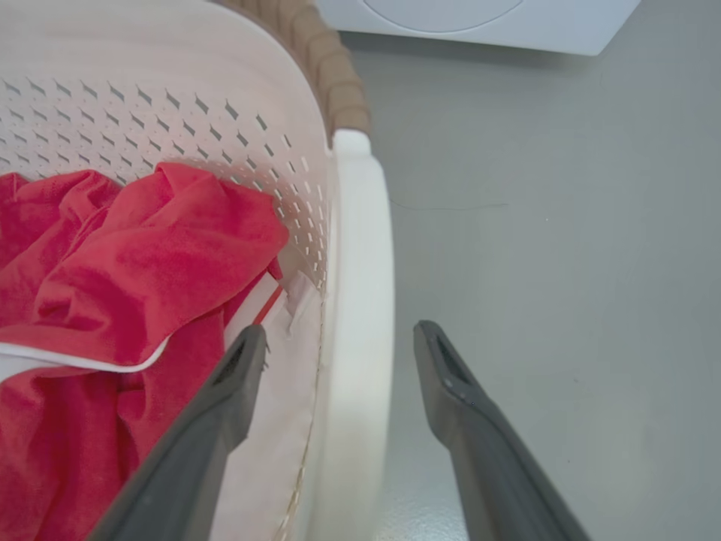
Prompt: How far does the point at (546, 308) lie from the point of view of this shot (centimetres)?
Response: About 22.5 cm

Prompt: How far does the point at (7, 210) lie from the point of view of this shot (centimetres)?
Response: About 19.3 cm

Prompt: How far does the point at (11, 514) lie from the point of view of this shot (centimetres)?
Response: About 11.6 cm

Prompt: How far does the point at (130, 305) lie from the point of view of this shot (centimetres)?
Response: About 13.3 cm

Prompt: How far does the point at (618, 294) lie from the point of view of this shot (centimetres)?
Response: About 22.6 cm

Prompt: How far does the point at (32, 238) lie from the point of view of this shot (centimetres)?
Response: About 20.0 cm

